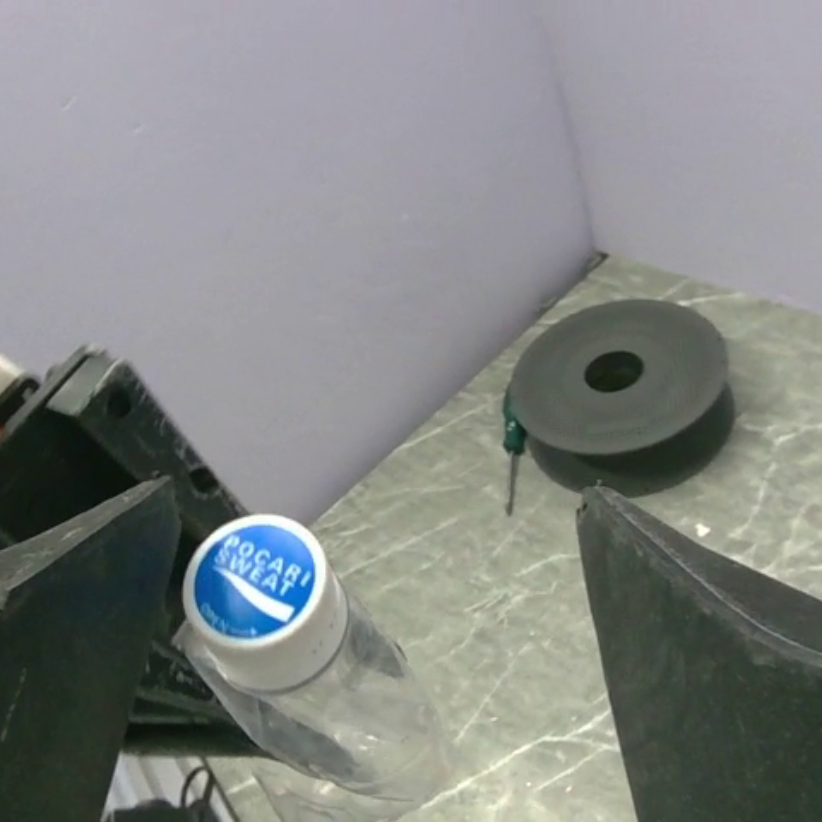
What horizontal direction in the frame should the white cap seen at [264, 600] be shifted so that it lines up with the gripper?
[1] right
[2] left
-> [1]
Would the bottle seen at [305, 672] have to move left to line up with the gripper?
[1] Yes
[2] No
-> [2]
